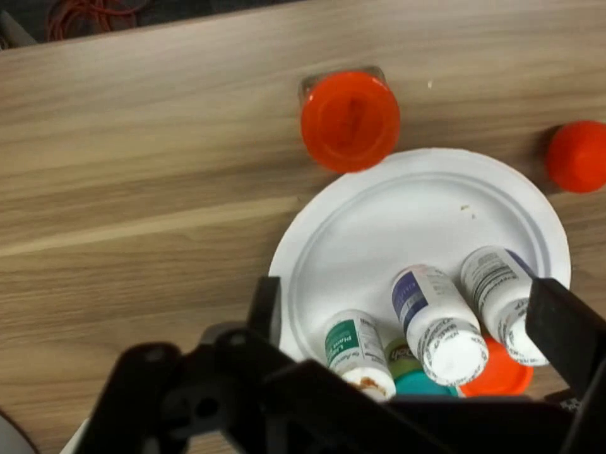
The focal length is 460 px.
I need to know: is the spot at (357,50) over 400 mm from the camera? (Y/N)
N

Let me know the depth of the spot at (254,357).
108 mm

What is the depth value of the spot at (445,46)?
288 mm

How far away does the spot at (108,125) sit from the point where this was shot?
306 mm

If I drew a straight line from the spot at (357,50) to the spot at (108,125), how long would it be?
168 mm

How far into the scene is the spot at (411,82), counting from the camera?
296 mm

